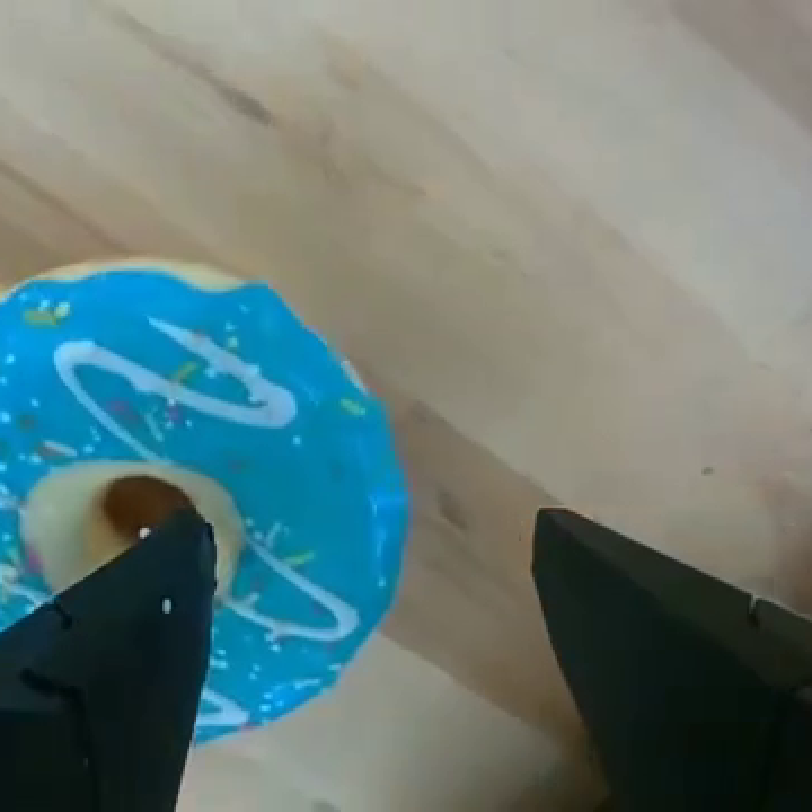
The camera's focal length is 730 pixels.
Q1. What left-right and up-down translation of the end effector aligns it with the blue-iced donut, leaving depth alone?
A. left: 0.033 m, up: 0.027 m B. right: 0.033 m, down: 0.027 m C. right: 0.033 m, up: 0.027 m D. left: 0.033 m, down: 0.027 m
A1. A

